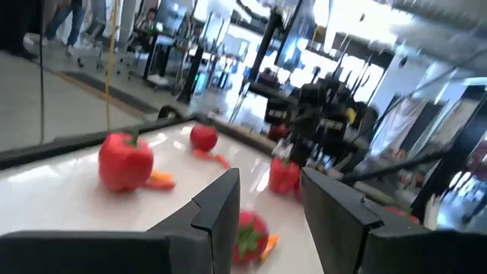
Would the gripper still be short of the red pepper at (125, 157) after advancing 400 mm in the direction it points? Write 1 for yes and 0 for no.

0

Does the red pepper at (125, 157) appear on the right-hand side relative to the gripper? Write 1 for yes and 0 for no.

0

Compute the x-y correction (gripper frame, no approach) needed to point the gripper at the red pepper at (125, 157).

left: 174 mm and down: 82 mm

